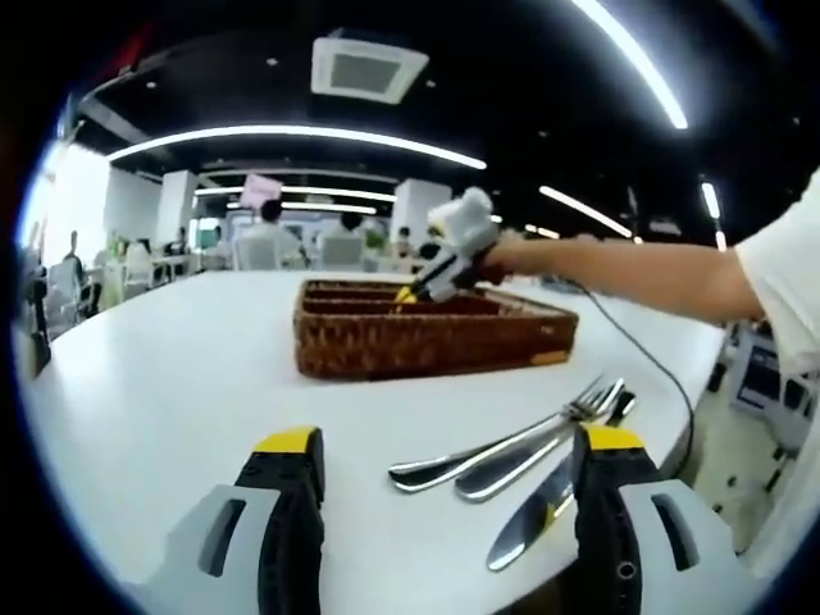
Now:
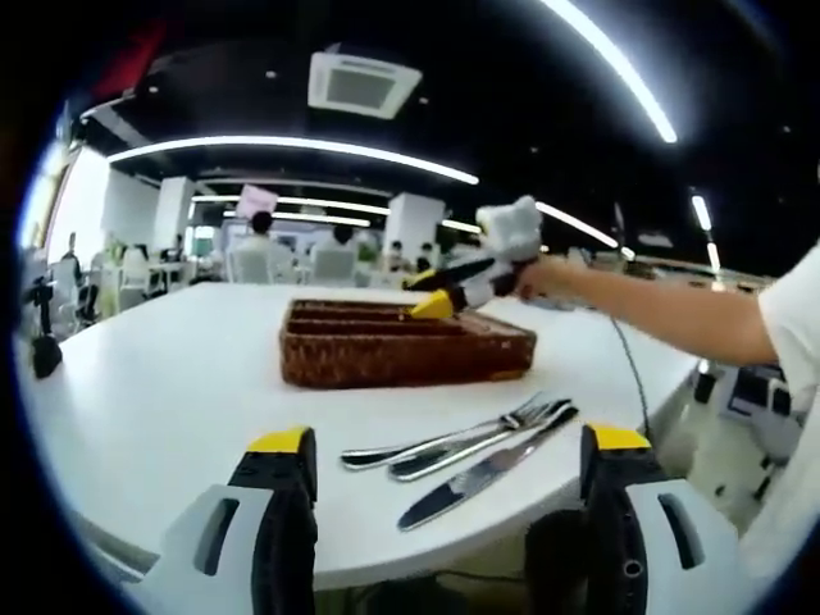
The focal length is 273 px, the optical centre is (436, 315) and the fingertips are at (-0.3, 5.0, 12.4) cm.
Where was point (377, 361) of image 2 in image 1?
[414, 346]
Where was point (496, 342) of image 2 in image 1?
[538, 323]
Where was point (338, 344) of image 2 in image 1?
[368, 324]
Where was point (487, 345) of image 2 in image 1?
[531, 326]
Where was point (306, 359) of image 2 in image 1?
[328, 344]
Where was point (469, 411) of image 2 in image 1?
[520, 403]
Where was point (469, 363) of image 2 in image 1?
[513, 346]
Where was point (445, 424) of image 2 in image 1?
[503, 421]
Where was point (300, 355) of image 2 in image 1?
[320, 340]
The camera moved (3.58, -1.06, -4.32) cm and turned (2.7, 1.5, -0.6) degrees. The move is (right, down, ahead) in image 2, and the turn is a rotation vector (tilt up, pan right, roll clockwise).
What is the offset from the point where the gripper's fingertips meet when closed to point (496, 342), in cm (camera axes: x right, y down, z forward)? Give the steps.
In image 1: (538, 323)
Lens distortion: too large to triangulate
Depth ≈ 34.9 cm
Right of the camera = (x − centre x) × depth / focal length = (496 − 436) × 34.9 / 273 = 7.7 cm
Down from the camera = (y − centre y) × depth / focal length = (342 − 315) × 34.9 / 273 = 3.5 cm
Offset = (right, down, depth) − fingertips = (7.7, 3.5, 34.9) − (-0.3, 5.0, 12.4) = (8.0, -1.5, 22.5) cm
If I closed now, would that point be between the fingertips? no
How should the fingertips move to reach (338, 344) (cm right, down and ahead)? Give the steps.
In image 1: (368, 324)
Lens distortion: too large to triangulate
Depth ≈ 25.6 cm
Right of the camera ≈ -9.6 cm
Down from the camera ≈ 2.8 cm
Offset = (right, down, depth) − fingertips = (-9.6, 2.8, 25.6) − (-0.3, 5.0, 12.4) = (-9.3, -2.2, 13.2) cm
If I closed now, would that point be between the fingertips? no
